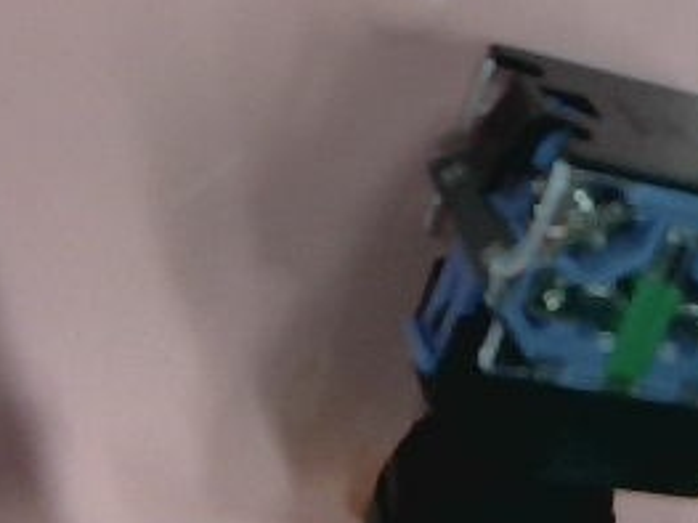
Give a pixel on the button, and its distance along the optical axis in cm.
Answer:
(619, 333), 12.3 cm

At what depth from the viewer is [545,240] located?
0.118m

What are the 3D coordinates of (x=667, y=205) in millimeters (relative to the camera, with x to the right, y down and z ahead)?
(31, -5, 117)

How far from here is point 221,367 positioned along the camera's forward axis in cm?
15.6

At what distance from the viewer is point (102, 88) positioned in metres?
0.133

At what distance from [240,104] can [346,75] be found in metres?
0.012

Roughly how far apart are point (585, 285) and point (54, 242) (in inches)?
2.38

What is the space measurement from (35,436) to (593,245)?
0.076m

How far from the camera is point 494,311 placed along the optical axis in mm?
121

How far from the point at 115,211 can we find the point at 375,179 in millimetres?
29

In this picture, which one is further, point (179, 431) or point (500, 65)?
point (179, 431)

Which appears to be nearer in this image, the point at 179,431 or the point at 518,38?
the point at 518,38

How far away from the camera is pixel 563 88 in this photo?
13.0cm

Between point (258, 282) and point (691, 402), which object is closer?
point (691, 402)

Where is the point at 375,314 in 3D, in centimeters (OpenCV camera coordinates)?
(0.3, 0.6, 15.5)

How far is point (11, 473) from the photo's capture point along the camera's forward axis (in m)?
0.161

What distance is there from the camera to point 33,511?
0.165 meters

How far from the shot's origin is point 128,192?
0.462ft
